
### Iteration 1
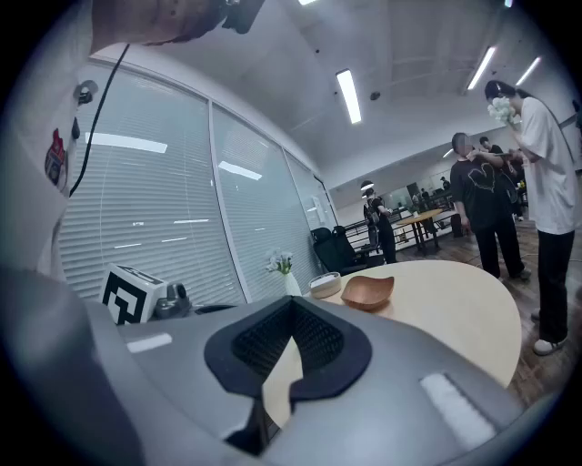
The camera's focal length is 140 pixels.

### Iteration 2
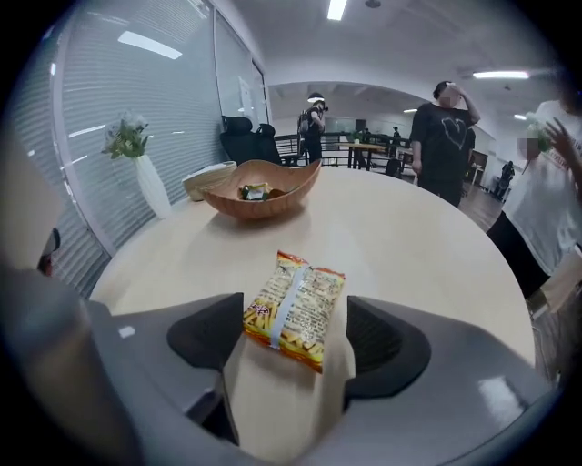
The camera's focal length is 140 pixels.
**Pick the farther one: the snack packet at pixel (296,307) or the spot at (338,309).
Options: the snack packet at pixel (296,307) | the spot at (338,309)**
the spot at (338,309)

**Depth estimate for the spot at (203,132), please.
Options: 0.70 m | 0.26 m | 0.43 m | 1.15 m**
0.70 m

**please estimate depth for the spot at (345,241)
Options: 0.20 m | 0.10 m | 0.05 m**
0.20 m

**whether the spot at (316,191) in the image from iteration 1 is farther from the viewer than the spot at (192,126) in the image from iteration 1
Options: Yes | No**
Yes

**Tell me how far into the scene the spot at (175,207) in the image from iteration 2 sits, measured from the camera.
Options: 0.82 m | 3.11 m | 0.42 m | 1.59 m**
0.42 m

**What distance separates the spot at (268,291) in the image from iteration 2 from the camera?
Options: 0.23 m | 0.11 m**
0.11 m

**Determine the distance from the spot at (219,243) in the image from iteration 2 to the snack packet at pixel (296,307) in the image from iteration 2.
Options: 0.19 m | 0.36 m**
0.19 m

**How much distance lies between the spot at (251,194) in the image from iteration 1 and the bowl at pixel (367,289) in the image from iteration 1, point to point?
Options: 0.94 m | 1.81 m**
0.94 m

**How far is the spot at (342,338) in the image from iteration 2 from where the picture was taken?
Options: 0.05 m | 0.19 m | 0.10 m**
0.10 m

